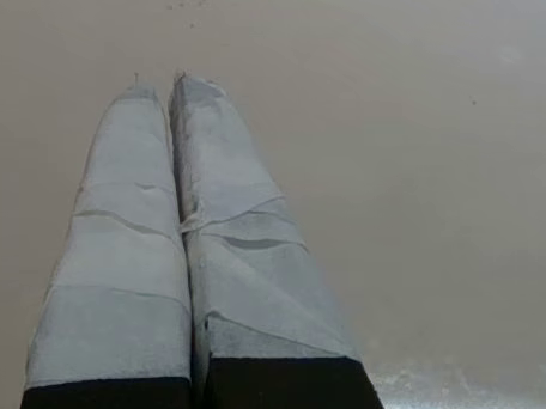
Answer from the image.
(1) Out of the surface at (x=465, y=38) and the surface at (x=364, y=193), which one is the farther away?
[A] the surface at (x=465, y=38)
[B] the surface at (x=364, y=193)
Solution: [A]
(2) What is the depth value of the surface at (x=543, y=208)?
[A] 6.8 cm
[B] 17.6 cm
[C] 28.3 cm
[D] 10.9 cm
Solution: [C]
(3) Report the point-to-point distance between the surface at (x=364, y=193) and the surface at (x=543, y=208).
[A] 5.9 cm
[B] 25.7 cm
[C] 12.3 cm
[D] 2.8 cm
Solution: [A]
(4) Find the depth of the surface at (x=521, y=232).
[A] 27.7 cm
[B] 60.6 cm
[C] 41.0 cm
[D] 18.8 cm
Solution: [A]
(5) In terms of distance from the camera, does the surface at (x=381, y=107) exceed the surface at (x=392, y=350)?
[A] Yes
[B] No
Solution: [A]
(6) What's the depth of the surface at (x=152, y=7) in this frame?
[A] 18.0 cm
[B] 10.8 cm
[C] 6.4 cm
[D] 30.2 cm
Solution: [D]
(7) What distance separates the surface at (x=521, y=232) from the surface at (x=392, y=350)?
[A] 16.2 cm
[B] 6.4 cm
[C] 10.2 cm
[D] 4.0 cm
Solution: [B]
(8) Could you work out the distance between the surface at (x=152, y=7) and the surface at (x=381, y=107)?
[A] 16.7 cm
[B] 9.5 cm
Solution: [B]
